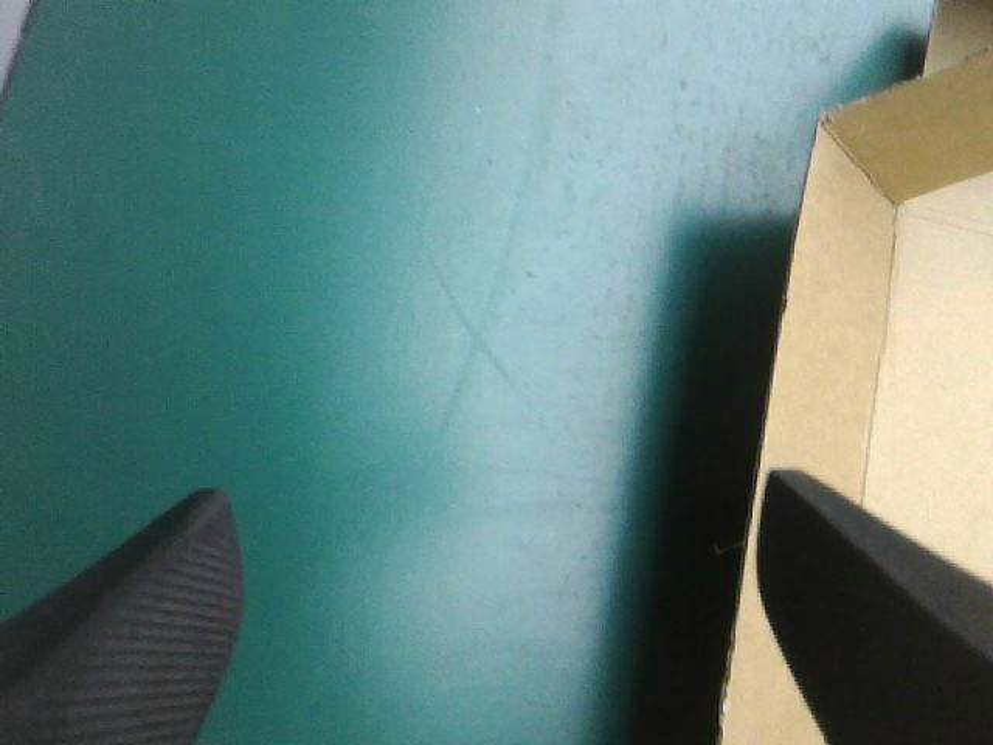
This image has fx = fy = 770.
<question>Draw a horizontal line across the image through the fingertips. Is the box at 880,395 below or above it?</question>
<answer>Above.</answer>
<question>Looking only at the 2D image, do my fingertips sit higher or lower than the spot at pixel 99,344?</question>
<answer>Lower.</answer>
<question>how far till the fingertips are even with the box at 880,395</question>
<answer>215 millimeters.</answer>
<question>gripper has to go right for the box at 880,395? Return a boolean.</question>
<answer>True</answer>
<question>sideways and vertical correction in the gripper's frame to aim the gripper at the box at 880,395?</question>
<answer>177 millimeters to the right, then 78 millimeters down.</answer>
